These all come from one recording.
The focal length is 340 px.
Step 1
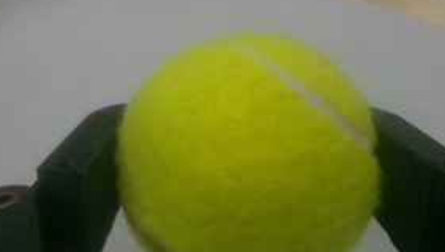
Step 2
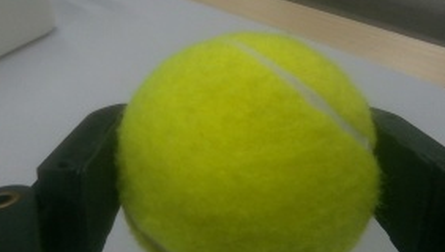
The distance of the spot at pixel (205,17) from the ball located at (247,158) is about 30.0 cm.
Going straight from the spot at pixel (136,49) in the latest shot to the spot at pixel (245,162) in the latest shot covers 26.1 cm.
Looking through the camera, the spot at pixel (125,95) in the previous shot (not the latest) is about 20.3 cm away.
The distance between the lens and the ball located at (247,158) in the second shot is 6.8 cm.
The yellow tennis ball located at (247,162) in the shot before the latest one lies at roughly 6.8 cm from the camera.
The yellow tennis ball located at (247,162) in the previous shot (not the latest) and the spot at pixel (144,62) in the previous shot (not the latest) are 17.1 cm apart.
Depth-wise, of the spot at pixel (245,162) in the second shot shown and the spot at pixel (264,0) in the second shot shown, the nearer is the spot at pixel (245,162) in the second shot shown.
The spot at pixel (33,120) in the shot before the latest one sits 19.0 cm from the camera.
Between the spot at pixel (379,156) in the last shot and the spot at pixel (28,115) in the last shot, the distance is 24.2 cm.
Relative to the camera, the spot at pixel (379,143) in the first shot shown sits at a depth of 8.6 cm.
